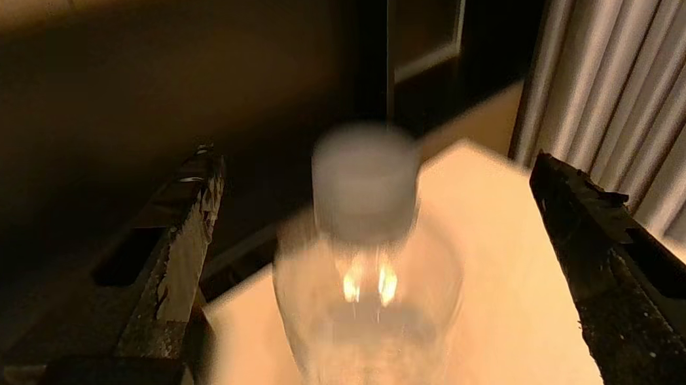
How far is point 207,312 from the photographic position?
278 millimetres

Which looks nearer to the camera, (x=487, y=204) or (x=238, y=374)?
(x=238, y=374)

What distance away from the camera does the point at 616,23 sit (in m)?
0.55

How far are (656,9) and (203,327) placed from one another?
0.62 m

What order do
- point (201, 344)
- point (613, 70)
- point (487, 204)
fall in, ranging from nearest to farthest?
point (201, 344)
point (487, 204)
point (613, 70)

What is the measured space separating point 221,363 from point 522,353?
18.5 centimetres

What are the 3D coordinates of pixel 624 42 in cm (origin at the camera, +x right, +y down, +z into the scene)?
(37.6, -20.0, 55.6)

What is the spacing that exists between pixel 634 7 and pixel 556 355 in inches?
19.24

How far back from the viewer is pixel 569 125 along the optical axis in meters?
0.67

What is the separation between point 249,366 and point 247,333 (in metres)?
0.02

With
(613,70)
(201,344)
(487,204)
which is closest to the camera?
(201,344)

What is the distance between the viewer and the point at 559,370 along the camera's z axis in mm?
252

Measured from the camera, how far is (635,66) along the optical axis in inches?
22.29

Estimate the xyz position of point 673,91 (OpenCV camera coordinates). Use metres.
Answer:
(0.421, -0.129, 0.530)

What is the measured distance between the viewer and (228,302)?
0.29m

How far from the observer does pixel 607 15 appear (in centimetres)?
54.6

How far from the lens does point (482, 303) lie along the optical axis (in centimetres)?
29.0

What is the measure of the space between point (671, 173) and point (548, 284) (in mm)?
401

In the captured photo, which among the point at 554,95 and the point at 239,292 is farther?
the point at 554,95

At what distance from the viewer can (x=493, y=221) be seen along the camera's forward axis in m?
0.35

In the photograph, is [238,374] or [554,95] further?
[554,95]

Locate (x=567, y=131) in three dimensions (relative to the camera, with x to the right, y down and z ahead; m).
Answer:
(0.361, -0.098, 0.673)

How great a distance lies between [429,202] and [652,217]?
431 millimetres
